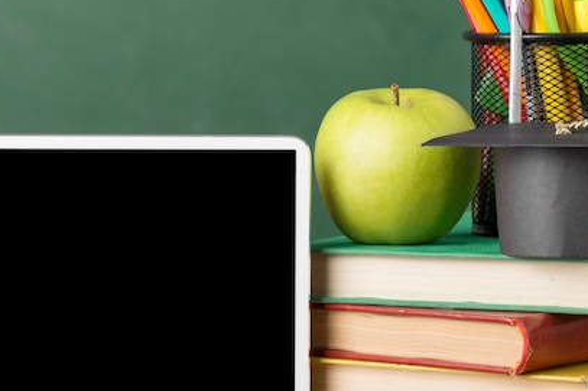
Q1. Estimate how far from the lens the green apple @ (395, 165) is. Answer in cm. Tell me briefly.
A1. Maybe 109.6 cm.

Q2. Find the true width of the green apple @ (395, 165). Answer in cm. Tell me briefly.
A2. Maybe 8.3 cm.

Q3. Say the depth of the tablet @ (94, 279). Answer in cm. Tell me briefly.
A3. Approximately 108.5 cm.

